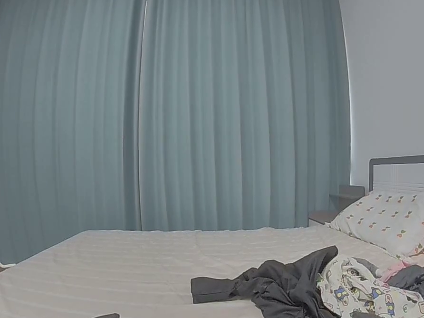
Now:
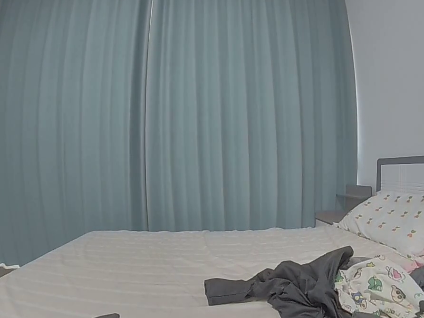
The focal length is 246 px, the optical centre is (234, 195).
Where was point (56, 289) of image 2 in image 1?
[47, 287]
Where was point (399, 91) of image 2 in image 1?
[391, 91]
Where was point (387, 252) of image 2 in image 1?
[376, 252]
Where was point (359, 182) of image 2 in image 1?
[352, 182]
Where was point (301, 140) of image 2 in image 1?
[293, 140]
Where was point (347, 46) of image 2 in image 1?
[340, 46]
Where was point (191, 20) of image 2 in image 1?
[185, 21]
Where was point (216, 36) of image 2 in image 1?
[210, 37]
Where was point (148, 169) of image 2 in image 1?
[141, 170]
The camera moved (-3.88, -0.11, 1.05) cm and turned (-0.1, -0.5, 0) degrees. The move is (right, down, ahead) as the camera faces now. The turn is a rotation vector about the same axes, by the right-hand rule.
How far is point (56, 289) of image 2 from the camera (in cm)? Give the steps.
In image 1: (47, 287)
Lens distortion: too large to triangulate
Depth by eye ≈ 67.6 cm
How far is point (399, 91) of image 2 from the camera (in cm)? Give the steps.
In image 1: (391, 91)
Lens distortion: too large to triangulate
Depth by eye ≈ 133.1 cm
